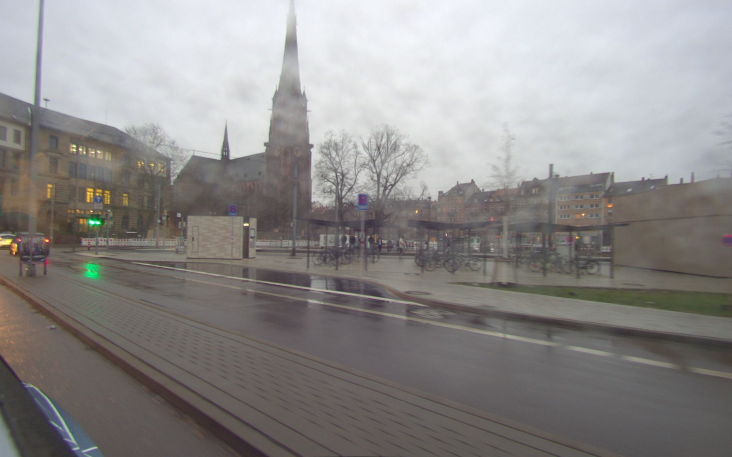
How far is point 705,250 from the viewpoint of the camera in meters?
18.4

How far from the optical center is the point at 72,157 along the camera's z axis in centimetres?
7162

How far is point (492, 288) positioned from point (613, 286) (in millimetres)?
6055

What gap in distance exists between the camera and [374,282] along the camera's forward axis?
1352 cm

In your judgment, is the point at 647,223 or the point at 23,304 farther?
the point at 647,223

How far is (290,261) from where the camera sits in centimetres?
2546

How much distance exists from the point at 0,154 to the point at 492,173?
266 feet

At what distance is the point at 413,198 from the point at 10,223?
6468 centimetres

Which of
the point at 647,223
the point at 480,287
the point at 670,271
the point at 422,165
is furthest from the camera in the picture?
the point at 422,165

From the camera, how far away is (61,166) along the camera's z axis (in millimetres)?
69121

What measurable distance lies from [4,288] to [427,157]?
57.1 m

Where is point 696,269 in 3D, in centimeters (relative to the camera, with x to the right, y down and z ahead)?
(1659, 203, 1876)

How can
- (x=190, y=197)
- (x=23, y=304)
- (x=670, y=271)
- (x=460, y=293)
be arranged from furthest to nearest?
1. (x=190, y=197)
2. (x=670, y=271)
3. (x=460, y=293)
4. (x=23, y=304)

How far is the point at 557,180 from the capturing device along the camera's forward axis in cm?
2745

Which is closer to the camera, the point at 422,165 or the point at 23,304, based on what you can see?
the point at 23,304

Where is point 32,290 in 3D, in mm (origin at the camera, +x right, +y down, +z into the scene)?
(-7843, 1470, 9111)

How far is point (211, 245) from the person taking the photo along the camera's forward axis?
2488cm

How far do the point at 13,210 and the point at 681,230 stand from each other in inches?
3270

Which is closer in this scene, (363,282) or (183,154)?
(363,282)

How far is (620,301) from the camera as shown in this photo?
1065cm

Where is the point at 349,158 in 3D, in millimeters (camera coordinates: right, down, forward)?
(-2130, -12491, 71468)

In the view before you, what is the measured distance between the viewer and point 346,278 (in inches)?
579

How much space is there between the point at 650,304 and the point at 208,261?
22.8 meters
